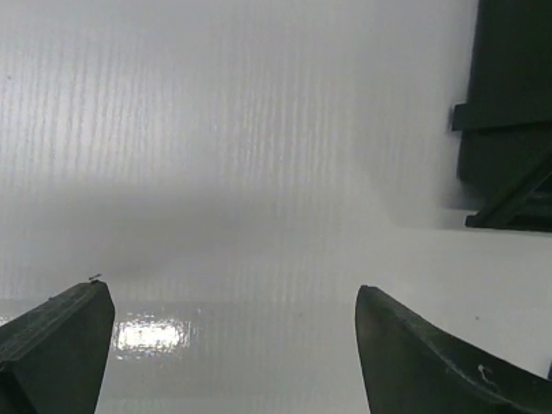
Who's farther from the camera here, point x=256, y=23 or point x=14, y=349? point x=256, y=23
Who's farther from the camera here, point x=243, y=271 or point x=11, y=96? point x=243, y=271
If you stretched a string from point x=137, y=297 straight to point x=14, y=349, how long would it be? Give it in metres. around 0.157 m
